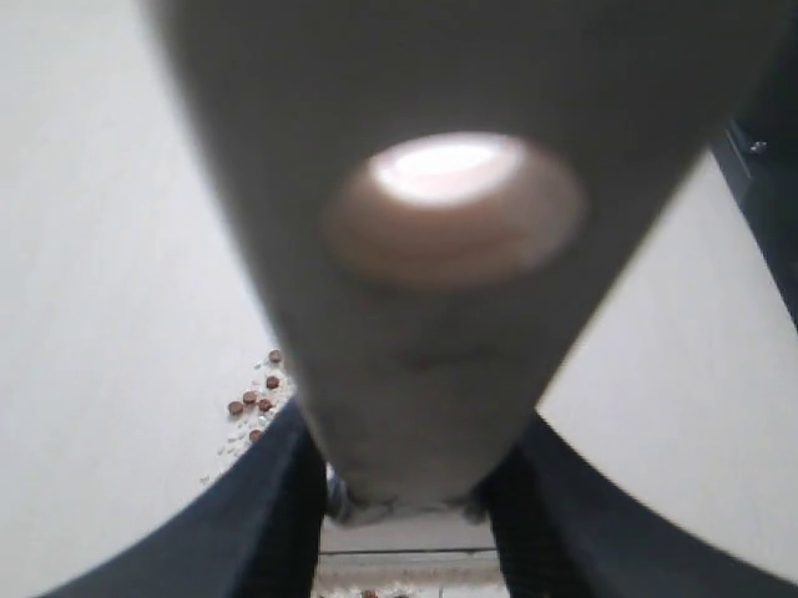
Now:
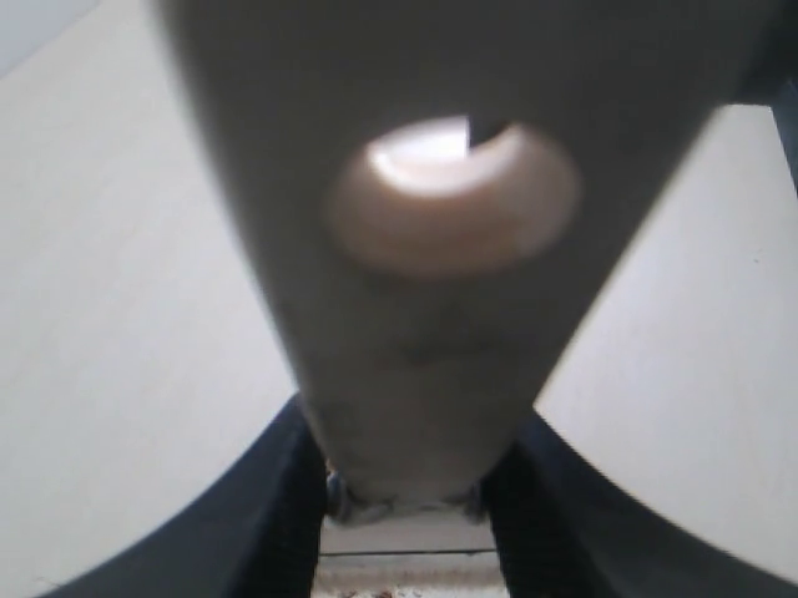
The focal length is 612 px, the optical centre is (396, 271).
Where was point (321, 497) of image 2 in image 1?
on the gripper
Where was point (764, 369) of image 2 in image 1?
[680, 263]
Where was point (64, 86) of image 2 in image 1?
out of view
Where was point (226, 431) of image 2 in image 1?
[162, 442]
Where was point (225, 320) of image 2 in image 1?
[142, 332]
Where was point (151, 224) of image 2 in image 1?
[47, 251]
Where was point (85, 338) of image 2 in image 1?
out of view
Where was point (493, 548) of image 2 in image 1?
moved
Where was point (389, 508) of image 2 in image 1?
moved
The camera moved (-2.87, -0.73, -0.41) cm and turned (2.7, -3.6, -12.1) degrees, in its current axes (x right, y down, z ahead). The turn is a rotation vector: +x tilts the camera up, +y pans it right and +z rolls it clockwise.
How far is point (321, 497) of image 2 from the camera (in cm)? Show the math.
In image 1: it moves with the camera, so can't triangulate
Depth ≈ 10.7 cm
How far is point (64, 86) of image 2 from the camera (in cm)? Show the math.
In image 1: out of view, so can't triangulate
Depth ≈ 53.5 cm
